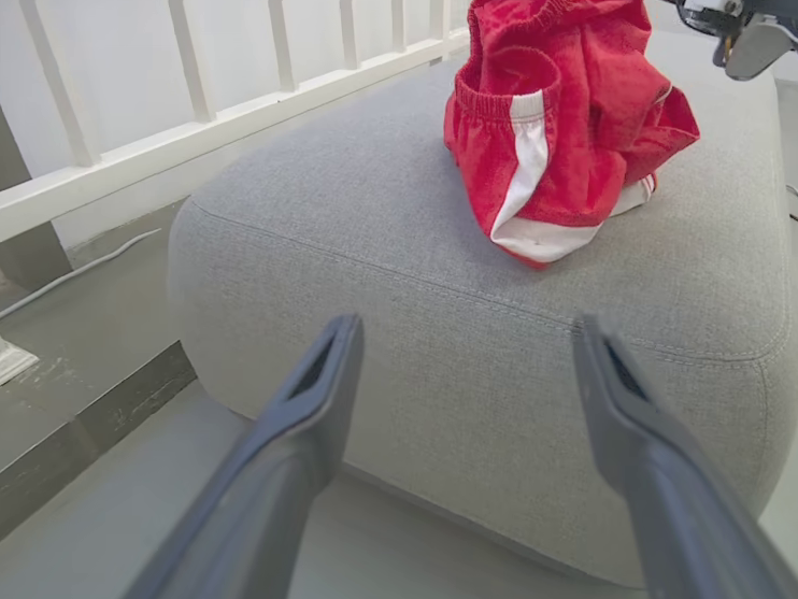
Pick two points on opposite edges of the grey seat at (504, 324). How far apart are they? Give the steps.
True size ≈ 51.4 cm
Edges: (191, 357), (795, 294)
Apparent size = √((795 − 191)² + (357 − 294)²) = 607 px
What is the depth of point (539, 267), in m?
0.356
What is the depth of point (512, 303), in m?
0.352
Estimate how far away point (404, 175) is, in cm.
43.9
